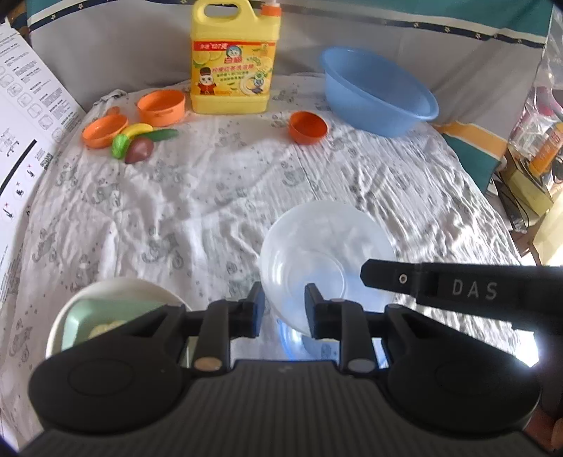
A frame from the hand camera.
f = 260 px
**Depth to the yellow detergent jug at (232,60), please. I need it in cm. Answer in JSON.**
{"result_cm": 36.6}

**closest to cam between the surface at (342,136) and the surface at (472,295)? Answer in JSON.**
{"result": "surface at (472,295)"}

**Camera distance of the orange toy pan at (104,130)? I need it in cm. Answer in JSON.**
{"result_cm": 37.7}

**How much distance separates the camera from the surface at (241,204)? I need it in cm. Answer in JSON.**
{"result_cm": 32.3}

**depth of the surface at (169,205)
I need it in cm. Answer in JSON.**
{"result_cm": 30.6}

